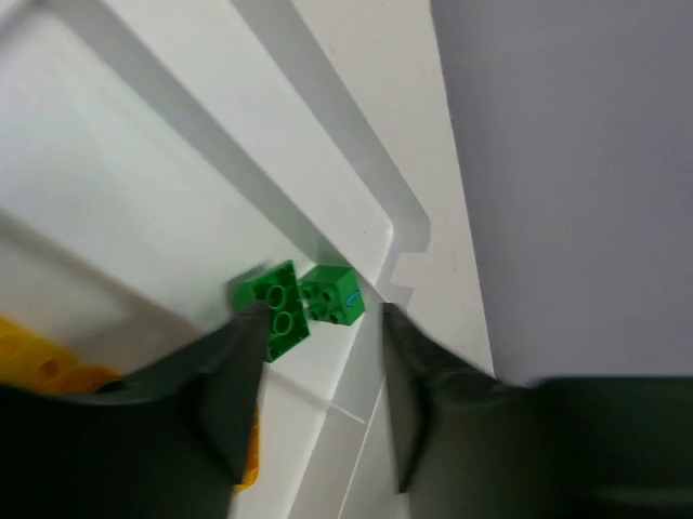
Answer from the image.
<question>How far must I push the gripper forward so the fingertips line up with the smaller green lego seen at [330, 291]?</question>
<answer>~6.5 cm</answer>
